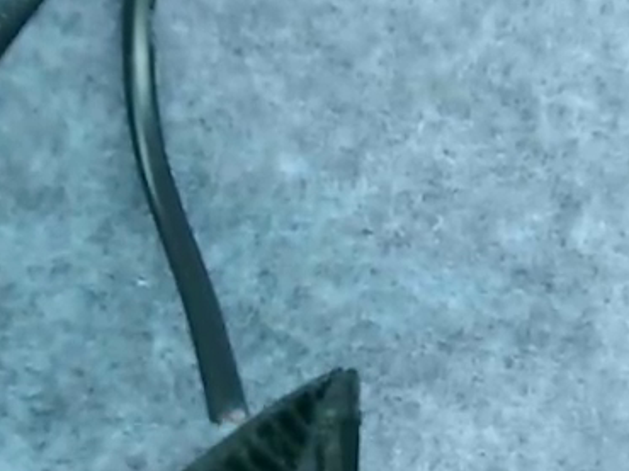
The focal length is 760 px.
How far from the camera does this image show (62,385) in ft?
0.444

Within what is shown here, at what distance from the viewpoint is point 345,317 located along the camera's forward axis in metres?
0.133

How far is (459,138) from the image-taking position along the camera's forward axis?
5.24 inches

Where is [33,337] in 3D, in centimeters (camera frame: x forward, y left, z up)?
(13.6, 4.7, -1.7)

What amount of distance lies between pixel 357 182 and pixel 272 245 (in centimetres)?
1.8

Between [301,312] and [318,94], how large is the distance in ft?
0.124

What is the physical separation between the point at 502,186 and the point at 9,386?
0.295 ft

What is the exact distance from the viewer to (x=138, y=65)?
0.137m

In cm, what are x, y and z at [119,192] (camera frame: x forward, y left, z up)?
(13.7, 3.3, 0.7)

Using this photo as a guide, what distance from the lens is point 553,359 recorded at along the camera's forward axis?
0.426ft

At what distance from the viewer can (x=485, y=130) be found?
13.3 centimetres

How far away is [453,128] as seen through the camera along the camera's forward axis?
0.437 feet

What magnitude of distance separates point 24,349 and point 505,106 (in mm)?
92

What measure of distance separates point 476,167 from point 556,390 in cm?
4.2

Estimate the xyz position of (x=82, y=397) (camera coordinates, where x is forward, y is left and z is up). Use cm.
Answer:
(13.5, 3.8, -2.7)

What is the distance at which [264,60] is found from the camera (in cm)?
13.6

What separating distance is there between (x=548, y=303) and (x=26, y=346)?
89 millimetres

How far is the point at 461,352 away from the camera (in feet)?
0.430
